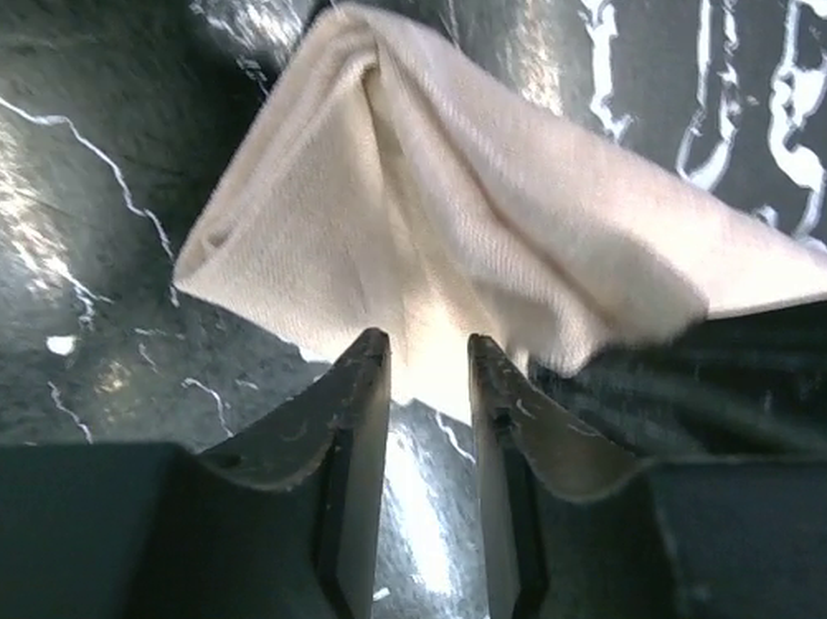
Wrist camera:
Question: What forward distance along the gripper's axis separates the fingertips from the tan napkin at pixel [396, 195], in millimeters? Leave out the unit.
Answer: 28

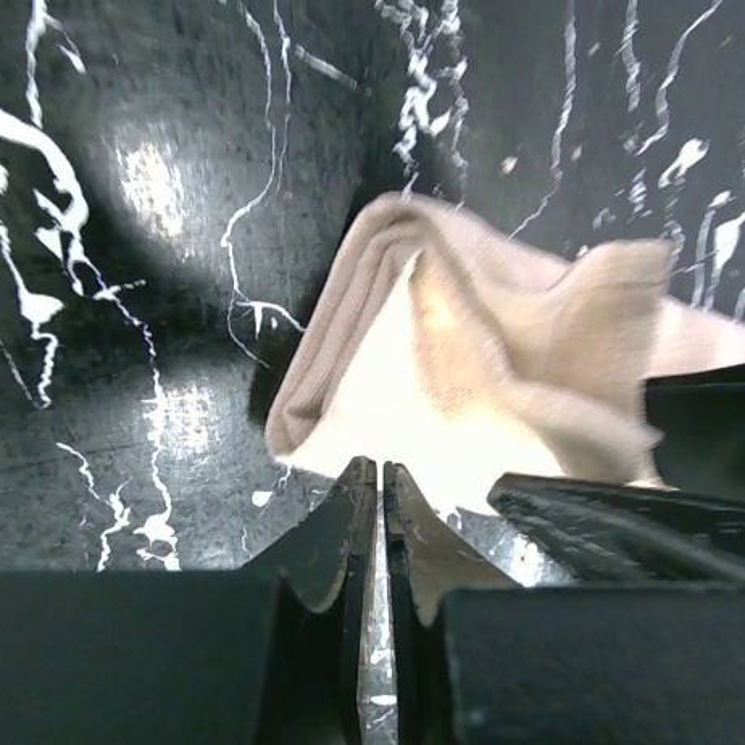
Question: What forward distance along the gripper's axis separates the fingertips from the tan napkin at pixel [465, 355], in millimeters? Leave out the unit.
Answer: 44

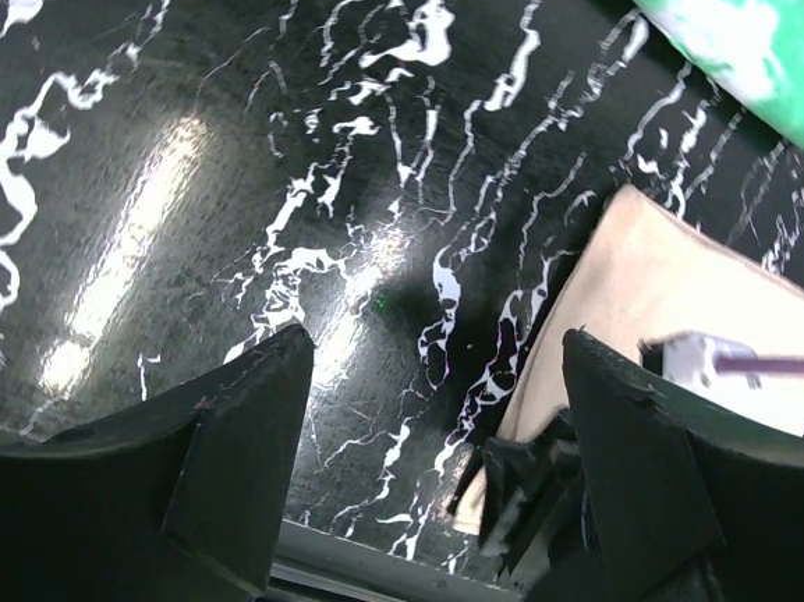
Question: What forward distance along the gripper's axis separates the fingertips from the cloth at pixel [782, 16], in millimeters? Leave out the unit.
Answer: 230

